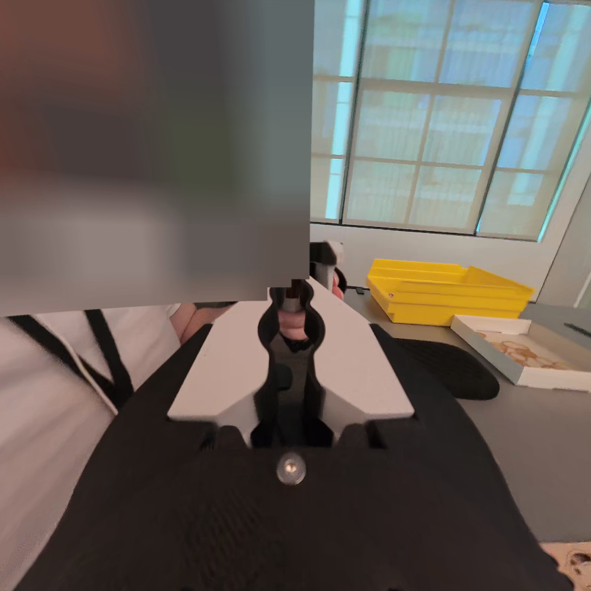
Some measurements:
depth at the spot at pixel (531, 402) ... 0.35 m
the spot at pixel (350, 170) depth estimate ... 2.70 m
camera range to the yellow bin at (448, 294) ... 0.52 m
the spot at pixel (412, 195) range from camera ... 2.75 m
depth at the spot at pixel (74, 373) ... 0.18 m
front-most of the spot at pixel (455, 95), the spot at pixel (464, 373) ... The spot at pixel (464, 373)
